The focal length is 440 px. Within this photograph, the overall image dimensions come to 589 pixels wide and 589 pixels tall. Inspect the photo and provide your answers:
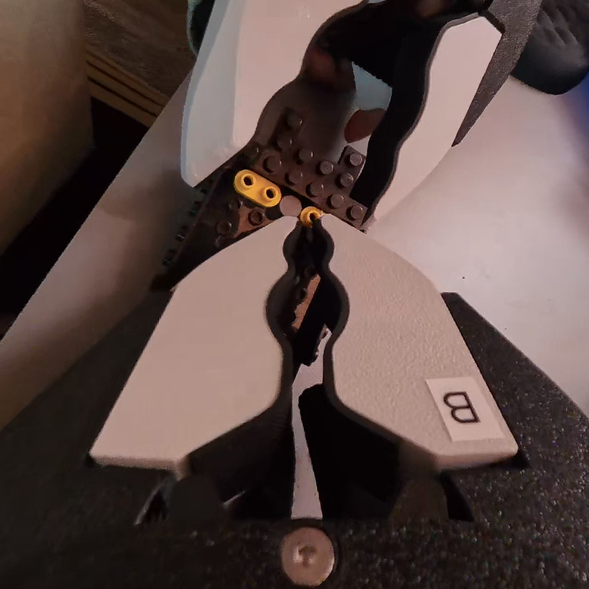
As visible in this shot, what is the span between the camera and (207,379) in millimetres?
78

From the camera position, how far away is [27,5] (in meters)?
0.154

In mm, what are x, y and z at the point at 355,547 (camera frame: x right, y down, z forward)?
(7, 28, 54)

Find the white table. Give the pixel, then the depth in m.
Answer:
(502, 180), 0.217 m

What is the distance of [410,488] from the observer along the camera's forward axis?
62 millimetres

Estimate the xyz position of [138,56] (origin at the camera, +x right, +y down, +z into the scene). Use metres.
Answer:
(-0.344, -0.532, 0.952)

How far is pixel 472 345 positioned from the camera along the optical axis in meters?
0.083

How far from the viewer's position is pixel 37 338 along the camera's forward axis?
0.125 metres

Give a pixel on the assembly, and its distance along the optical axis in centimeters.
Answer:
(302,172), 14.5 centimeters

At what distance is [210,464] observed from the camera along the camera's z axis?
69mm

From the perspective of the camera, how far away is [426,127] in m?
0.144

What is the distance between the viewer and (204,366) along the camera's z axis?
80 mm

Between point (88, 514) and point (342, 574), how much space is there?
0.109 ft
